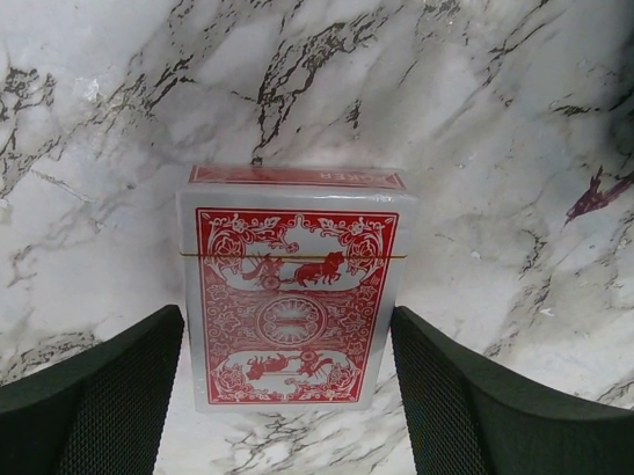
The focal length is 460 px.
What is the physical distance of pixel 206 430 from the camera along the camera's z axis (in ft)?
0.642

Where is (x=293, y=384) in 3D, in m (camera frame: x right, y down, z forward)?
(-0.008, 0.052, 0.157)

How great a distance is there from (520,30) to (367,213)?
0.062 metres

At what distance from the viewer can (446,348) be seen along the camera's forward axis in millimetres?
106

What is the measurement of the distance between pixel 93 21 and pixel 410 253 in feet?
0.372

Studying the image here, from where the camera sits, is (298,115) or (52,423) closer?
(52,423)

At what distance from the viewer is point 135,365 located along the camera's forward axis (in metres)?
0.107

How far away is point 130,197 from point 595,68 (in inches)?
5.41

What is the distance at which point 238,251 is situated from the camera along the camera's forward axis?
4.96 inches

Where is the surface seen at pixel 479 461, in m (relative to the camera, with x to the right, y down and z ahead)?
(0.028, 0.039, 0.078)

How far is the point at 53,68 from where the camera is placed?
11.4cm

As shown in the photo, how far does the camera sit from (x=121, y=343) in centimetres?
10.7

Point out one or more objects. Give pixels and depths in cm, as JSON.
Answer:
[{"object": "red-backed card deck", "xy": [292, 289], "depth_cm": 13.5}]

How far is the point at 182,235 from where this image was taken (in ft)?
0.400

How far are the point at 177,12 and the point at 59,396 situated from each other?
9.0 cm

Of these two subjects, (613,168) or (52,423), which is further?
(613,168)

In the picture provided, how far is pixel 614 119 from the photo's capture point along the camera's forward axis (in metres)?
0.138

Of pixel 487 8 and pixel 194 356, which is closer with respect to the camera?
pixel 487 8
